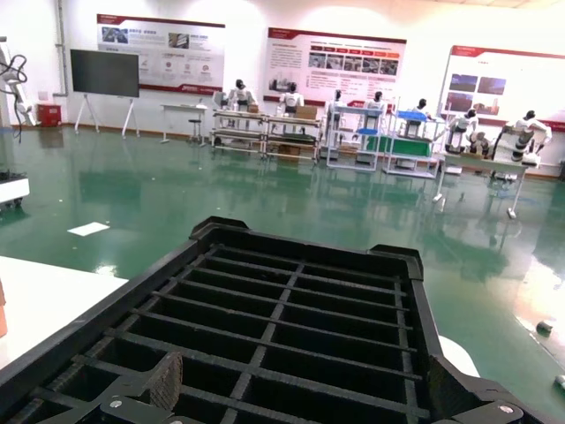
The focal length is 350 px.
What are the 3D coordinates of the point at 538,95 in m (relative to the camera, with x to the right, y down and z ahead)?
(4.351, -2.025, 5.843)

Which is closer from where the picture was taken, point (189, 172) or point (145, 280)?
point (145, 280)

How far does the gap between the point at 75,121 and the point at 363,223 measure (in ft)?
20.869

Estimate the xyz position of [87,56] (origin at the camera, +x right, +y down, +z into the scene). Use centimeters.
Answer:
(-363.0, -292.3, 632.1)

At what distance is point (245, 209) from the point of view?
3.440 metres

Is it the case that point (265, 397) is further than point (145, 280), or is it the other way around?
point (145, 280)

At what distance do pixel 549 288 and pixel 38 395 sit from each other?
315.1cm

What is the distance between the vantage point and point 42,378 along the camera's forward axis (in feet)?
0.892

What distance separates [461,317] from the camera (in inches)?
80.29

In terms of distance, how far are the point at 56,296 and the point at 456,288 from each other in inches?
95.41

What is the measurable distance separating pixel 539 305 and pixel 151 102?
21.964 ft

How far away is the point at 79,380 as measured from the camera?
0.291 m

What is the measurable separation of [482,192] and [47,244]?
18.295 ft

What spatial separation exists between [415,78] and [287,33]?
94.94 inches

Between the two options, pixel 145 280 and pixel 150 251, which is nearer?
pixel 145 280

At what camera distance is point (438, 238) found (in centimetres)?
322.6

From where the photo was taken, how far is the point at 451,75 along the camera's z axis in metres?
5.964

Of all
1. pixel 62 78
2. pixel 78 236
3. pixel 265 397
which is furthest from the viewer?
pixel 62 78

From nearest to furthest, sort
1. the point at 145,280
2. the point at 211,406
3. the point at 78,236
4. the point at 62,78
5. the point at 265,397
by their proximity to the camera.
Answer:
the point at 211,406 < the point at 265,397 < the point at 145,280 < the point at 78,236 < the point at 62,78

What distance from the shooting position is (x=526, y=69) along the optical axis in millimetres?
5806

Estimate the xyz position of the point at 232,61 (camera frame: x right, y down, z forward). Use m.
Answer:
(-0.955, -2.824, 6.364)

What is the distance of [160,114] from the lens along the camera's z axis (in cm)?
668.3

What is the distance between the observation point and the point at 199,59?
252.41 inches
